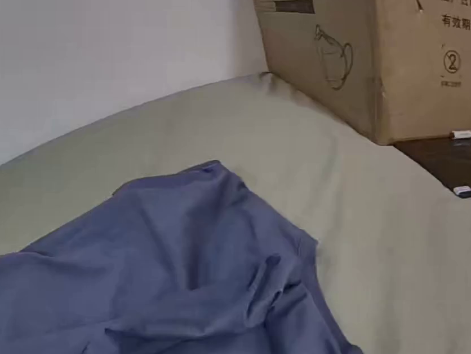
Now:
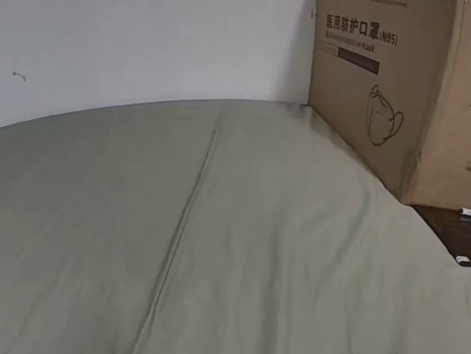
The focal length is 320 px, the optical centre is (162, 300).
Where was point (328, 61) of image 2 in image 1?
[271, 20]
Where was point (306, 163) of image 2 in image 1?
[263, 130]
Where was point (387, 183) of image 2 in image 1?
[359, 127]
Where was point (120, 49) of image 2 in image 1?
[66, 73]
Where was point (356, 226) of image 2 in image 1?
[323, 182]
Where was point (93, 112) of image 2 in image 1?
[58, 140]
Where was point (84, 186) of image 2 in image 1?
[40, 218]
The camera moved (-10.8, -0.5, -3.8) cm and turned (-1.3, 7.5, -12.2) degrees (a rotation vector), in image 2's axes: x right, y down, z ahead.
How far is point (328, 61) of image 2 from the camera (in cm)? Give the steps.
In image 1: (271, 20)
Lens distortion: too large to triangulate
Depth by eye ≈ 64.0 cm
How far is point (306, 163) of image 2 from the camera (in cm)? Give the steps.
In image 1: (263, 130)
Lens distortion: too large to triangulate
Depth by eye ≈ 55.0 cm
